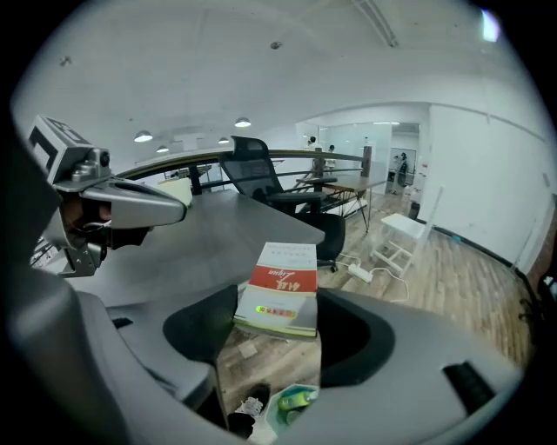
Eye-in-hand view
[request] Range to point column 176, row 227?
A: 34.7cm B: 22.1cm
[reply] A
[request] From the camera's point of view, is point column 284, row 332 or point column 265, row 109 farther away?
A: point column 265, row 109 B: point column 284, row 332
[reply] A
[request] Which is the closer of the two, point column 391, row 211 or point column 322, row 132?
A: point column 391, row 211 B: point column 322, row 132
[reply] A
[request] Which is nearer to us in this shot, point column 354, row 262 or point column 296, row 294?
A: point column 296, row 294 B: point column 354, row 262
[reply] A
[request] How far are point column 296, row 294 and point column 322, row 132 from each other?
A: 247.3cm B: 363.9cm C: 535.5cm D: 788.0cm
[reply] C
